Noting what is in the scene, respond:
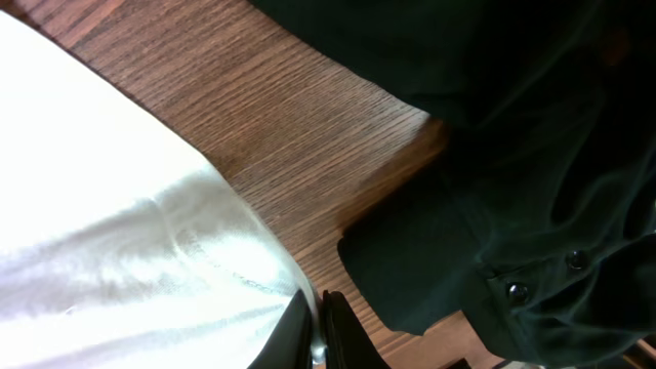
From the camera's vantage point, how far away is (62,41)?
9.5cm

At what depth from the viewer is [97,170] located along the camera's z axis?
11.9 centimetres

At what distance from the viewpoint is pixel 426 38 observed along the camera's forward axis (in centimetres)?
11.4

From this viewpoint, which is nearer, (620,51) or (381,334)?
(620,51)

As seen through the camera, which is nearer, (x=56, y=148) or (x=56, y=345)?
(x=56, y=148)

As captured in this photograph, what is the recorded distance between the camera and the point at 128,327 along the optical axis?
156mm

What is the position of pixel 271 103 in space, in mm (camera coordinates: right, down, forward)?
(-20, -30, 123)

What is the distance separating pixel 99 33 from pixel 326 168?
0.091 m

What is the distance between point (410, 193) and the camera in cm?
15.4

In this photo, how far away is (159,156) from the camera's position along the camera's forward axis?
0.121 metres

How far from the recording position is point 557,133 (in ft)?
0.422

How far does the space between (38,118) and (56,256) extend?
59 mm

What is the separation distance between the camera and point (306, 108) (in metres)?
0.128

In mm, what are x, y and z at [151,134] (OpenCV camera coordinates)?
(-61, -17, 117)

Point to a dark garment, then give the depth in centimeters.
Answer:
[514,154], 13.4 centimeters

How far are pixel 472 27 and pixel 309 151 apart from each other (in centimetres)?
7.5
